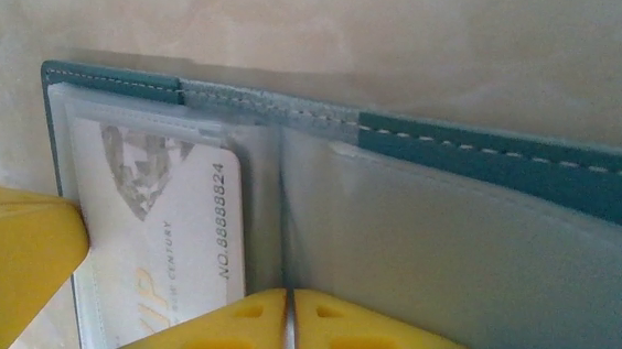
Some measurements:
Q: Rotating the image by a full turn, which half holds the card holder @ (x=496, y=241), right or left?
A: right
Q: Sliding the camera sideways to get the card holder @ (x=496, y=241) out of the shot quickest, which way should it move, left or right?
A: left
